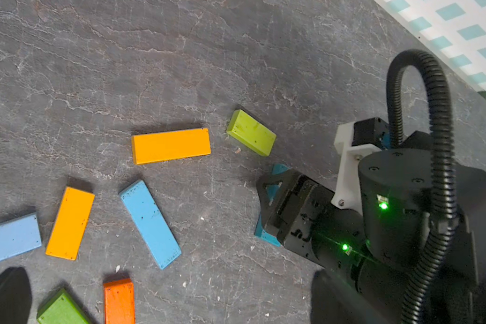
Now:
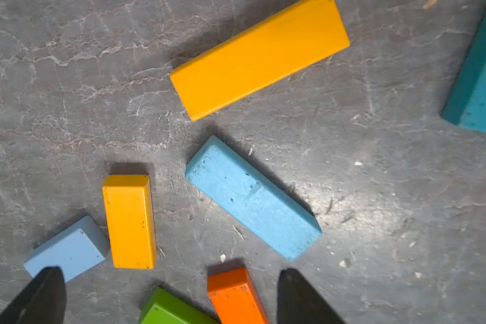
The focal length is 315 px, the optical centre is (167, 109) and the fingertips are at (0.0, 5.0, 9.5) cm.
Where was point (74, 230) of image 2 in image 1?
[21, 219]
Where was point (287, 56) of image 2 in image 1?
[184, 149]
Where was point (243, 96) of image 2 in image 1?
[162, 160]
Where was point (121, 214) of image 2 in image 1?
[70, 212]
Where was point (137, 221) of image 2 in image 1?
[80, 219]
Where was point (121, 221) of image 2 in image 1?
[68, 216]
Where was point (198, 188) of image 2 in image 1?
[121, 210]
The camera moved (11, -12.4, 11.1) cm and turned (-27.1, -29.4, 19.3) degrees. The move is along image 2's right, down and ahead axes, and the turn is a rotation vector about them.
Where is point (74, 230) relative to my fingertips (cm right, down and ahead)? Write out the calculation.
Same point in image 1: (21, 219)
Lens distortion: small
Without the rotation = (21, 219) rotated by (27.1, 29.4, -19.3) degrees = (209, 73)
Shift in y = 73 − 230 = -157 px
Pixels from centre = 73 − 109 = -36 px
Depth = (focal length × move down − pixels from centre × move ahead) ÷ shift = (315 × (-12.4) − (-36) × 11.1) ÷ (-157) = (-3906 − (-399.6)) ÷ (-157) = -3506.4 ÷ (-157) = 22.3 cm
Right of the camera ≈ -6.7 cm
Down from the camera ≈ 8.1 cm
From the fingertips = (right, down, depth) − fingertips = (-6.7, 8.1, 22.3) − (0.0, 5.0, 9.5) = (-6.7, 3.1, 12.8) cm
Is that point where the fingertips would close? no
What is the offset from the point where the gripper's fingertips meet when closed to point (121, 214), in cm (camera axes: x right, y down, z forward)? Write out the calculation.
Same point in image 1: (70, 212)
Lens distortion: small
Without the rotation = (70, 212) rotated by (27.1, 29.4, -19.3) degrees = (249, 56)
Shift in y = 56 − 214 = -158 px
Pixels from centre = 56 − 109 = -53 px
Depth = (focal length × move down − pixels from centre × move ahead) ÷ shift = (315 × (-12.4) − (-53) × 11.1) ÷ (-158) = (-3906 − (-588.3)) ÷ (-158) = -3317.7 ÷ (-158) = 21.0 cm
Right of the camera ≈ -3.1 cm
Down from the camera ≈ 6.6 cm
From the fingertips = (right, down, depth) − fingertips = (-3.1, 6.6, 21.0) − (0.0, 5.0, 9.5) = (-3.1, 1.6, 11.5) cm
Is that point where the fingertips would close? no
